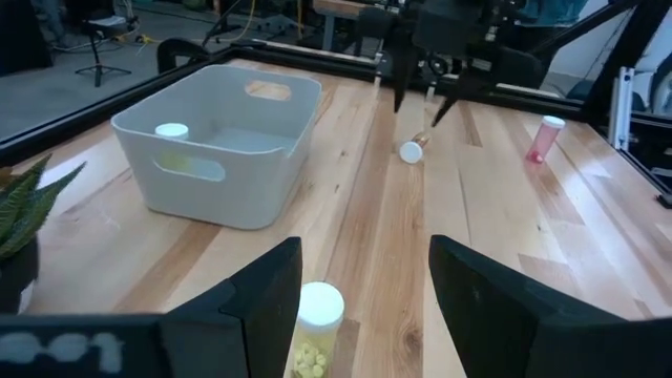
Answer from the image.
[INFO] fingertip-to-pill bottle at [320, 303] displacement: Left: 20 mm, down: 63 mm, forward: 55 mm
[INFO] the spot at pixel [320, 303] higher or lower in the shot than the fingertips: Lower
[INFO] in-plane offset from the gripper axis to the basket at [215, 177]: Left: 111 mm, down: 28 mm
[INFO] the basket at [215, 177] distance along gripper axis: 168 mm
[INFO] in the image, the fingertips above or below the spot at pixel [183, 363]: Above
